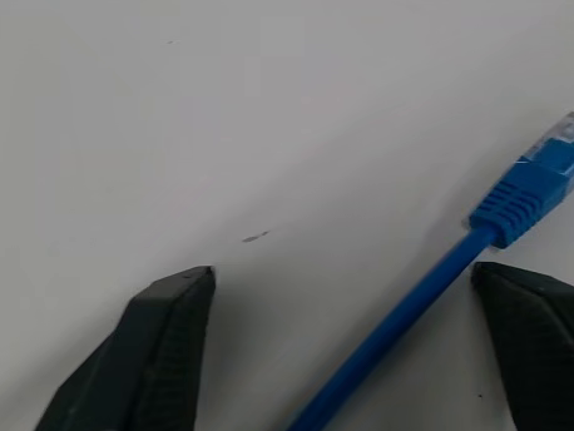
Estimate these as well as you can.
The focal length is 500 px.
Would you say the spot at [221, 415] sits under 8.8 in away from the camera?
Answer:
yes
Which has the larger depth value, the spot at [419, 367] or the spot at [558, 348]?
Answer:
That would be the spot at [419, 367].
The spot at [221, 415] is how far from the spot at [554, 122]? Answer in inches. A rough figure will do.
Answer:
I get 4 in.
